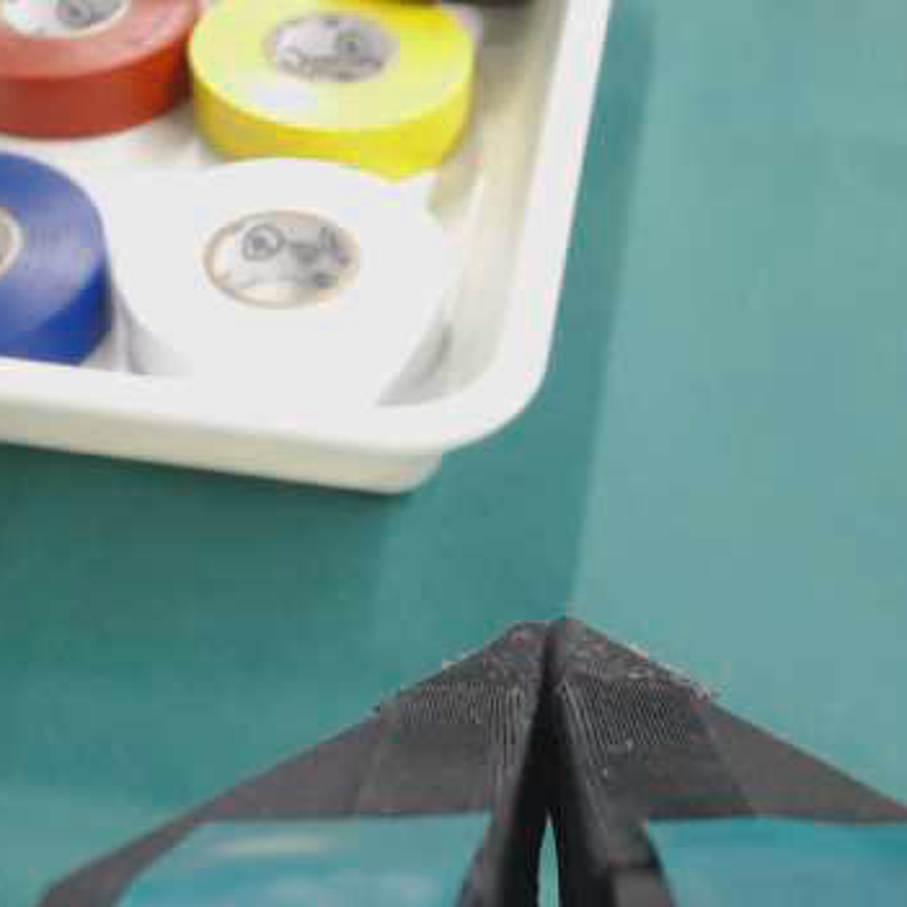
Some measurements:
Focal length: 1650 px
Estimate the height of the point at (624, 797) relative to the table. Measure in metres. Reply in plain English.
Measured up from the table, the point at (624, 797) is at 0.157 m.
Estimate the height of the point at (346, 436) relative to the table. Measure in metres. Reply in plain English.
The point at (346, 436) is 0.031 m above the table.
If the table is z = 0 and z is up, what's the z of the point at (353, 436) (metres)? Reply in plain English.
Relative to the table, the height of the point at (353, 436) is 0.031 m.
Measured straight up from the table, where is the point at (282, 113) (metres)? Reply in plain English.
The point at (282, 113) is 0.018 m above the table.
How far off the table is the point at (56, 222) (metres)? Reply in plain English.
The point at (56, 222) is 0.021 m above the table.
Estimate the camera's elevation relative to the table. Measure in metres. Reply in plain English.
The camera is 0.228 m above the table.
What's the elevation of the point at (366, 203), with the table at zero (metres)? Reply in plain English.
Measured up from the table, the point at (366, 203) is at 0.021 m.
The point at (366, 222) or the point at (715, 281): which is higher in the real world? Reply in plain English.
Of the point at (366, 222) and the point at (715, 281), the point at (366, 222) is higher.
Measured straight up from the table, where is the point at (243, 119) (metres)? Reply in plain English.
Measured up from the table, the point at (243, 119) is at 0.015 m.
